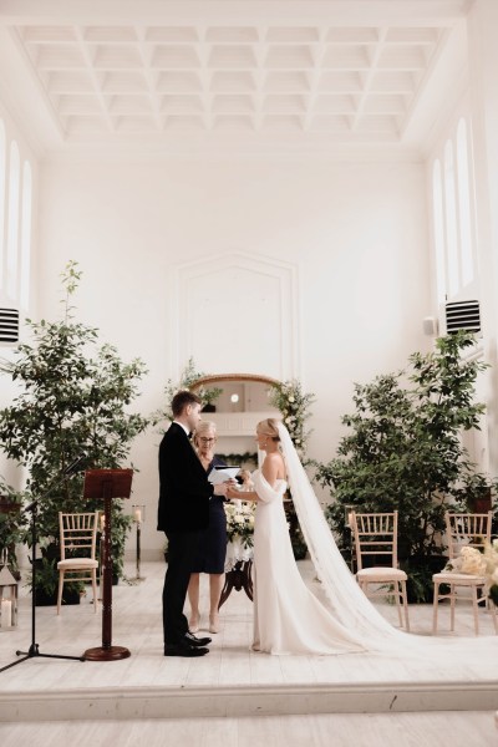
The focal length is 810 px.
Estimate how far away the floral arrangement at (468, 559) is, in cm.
378.0
